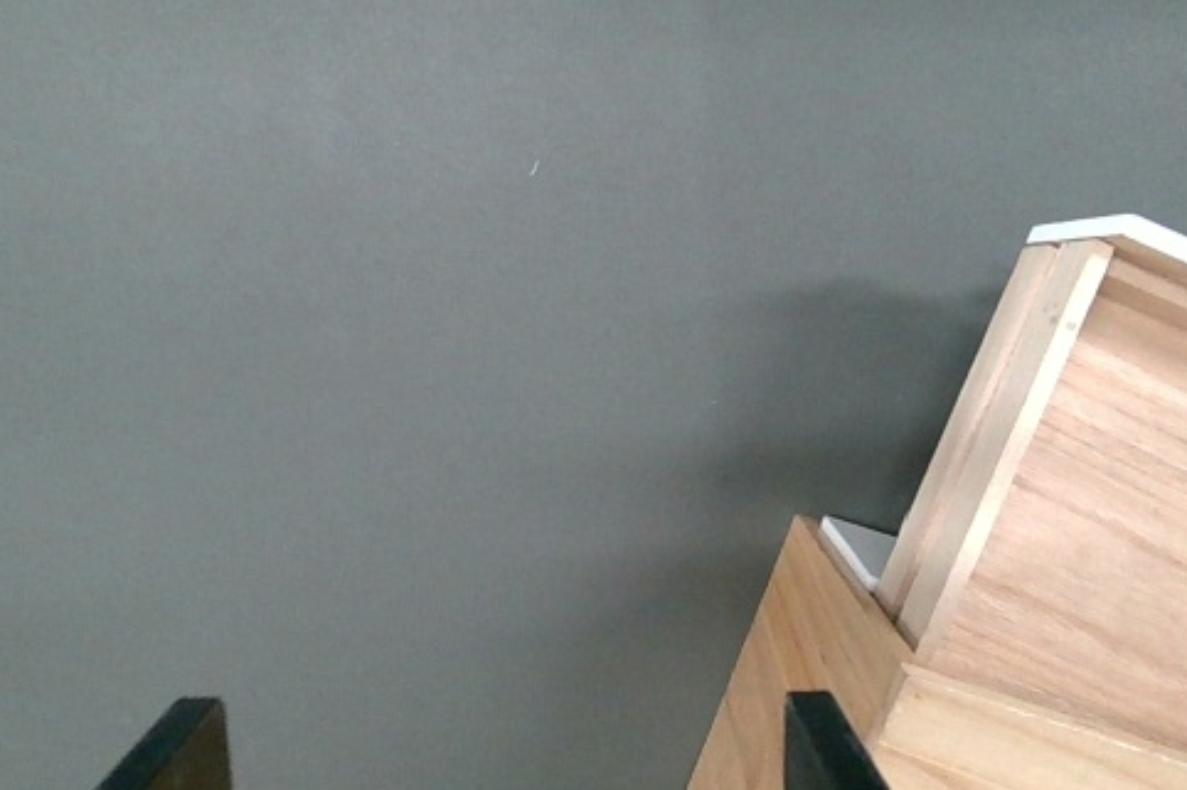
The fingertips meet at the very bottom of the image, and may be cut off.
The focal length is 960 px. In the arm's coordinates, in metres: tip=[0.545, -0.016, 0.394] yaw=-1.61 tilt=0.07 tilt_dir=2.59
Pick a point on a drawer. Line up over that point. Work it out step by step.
Drawer: pixel (1156, 537)
Going straight down, the gripper lands at: (579, 399)
Error right in the image ≈ 0.272 m
Error up in the image ≈ -0.050 m
Image right, in the arm's axes = (cos(yaw), sin(yaw)) = (cos(-1.61), sin(-1.61)) = (-0.039, -0.999)
Image up, in the arm's axes = (-sin(yaw), cos(yaw)) = (0.999, -0.039)
Move = error right × image right + error up × image up = 0.272 × (-0.039, -0.999) + (-0.050) × (0.999, -0.039) = (-0.061, -0.270) m
Target = tip + move = (0.545, -0.016) + (-0.061, -0.270) = (0.484, -0.286) m
Distance to move = √((-0.061)² + (-0.270)²) = 0.277 m
Lined up before the move (within 0.02 m)? 0.277 ≥ 0.02, so no
